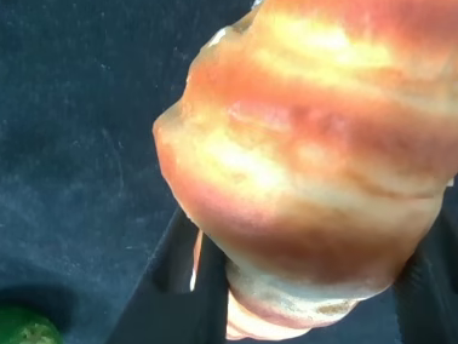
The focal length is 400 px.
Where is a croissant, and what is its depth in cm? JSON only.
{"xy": [318, 133], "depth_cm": 6.8}
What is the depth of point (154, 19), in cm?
9.6
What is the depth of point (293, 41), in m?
0.069
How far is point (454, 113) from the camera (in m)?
0.071
